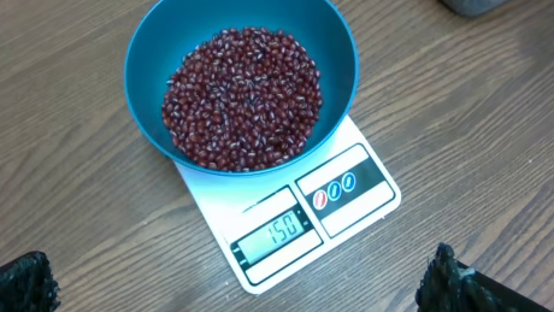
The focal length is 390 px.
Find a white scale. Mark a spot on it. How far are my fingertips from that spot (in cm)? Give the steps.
Where the fingertips would meet: at (241, 275), depth ≈ 9.5 cm
White scale: at (282, 215), depth ≈ 32.2 cm
Ahead = object depth - fingertip depth = 32.2 - 9.5 = 22.7 cm
Right of the fingertips ≈ 3.2 cm
Down from the fingertips ≈ 3.0 cm
Straight-line distance = √(ahead² + right² + down²) = √(22.7² + 3.2² + 3.0²) = 23.1 cm
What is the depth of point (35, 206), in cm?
35.5
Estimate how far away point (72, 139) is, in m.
0.38
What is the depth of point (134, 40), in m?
0.29
